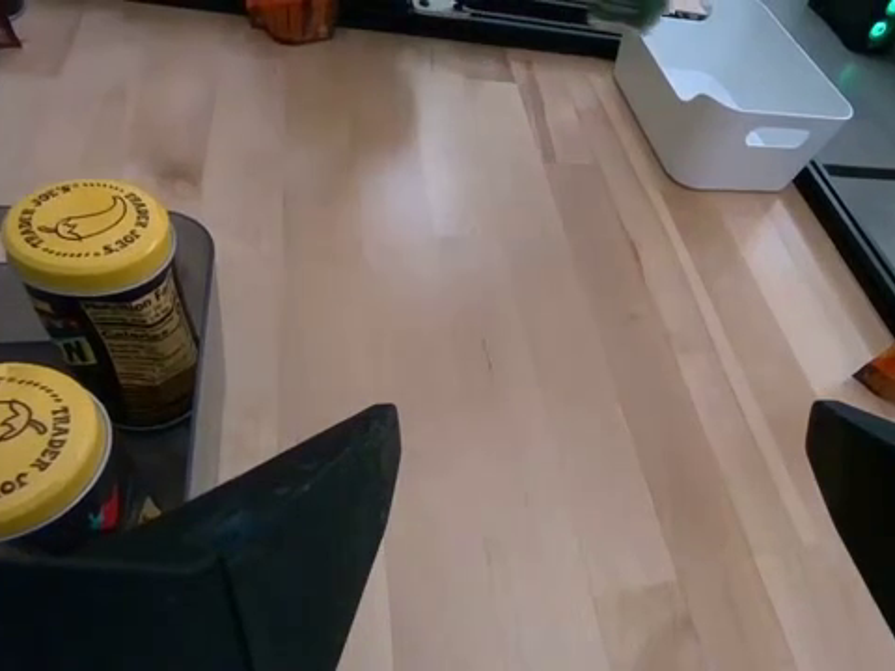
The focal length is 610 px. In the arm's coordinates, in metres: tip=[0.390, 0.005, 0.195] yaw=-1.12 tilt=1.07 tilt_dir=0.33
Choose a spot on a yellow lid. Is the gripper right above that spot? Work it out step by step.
Yellow lid: at (25, 418)
Spot straight below the gripper: (461, 667)
Gap right in the picture ≈ -0.138 m
Gap up in the picture ≈ 0.031 m
Picture right, in the arm's axes = (cos(yaw), sin(yaw)) = (cos(-1.12), sin(-1.12)) = (0.436, -0.900)
Picture up, in the arm's axes = (-sin(yaw), cos(yaw)) = (0.900, 0.436)
Move = gap right × picture right + gap up × picture up = -0.138 × (0.436, -0.900) + 0.031 × (0.900, 0.436) = (-0.032, 0.138) m
Goal = tip + move = (0.390, 0.005) + (-0.032, 0.138) = (0.358, 0.143) m
Distance to move = √((-0.032)² + 0.138²) = 0.142 m
Lined up (within 0.02 m)? 0.142 ≥ 0.02, so no
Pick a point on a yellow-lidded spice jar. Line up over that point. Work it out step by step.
Yellow-lidded spice jar: at (86, 230)
Spot straight below the gripper: (461, 667)
Gap right in the picture ≈ -0.151 m
Gap up in the picture ≈ 0.101 m
Picture right, in the arm's axes = (cos(yaw), sin(yaw)) = (cos(-1.12), sin(-1.12)) = (0.436, -0.900)
Picture up, in the arm's axes = (-sin(yaw), cos(yaw)) = (0.900, 0.436)
Move = gap right × picture right + gap up × picture up = -0.151 × (0.436, -0.900) + 0.101 × (0.900, 0.436) = (0.025, 0.180) m
Goal = tip + move = (0.390, 0.005) + (0.025, 0.180) = (0.415, 0.185) m
Distance to move = √(0.025² + 0.180²) = 0.182 m
Lined up before the move (within 0.02 m)? 0.182 ≥ 0.02, so no
